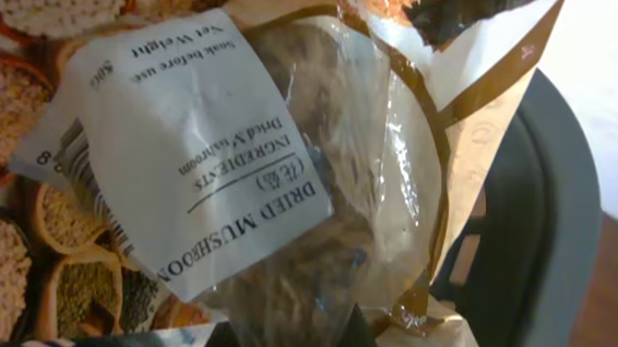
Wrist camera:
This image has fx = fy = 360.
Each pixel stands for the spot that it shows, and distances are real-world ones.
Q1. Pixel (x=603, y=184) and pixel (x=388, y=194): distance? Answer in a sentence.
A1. They're about 0.459 m apart.

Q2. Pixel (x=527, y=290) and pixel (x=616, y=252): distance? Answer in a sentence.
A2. They're about 0.428 m apart.

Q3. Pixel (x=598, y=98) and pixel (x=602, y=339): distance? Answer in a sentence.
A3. They're about 0.287 m apart.

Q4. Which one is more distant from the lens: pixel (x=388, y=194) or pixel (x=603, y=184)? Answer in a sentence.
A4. I'd go with pixel (x=603, y=184).

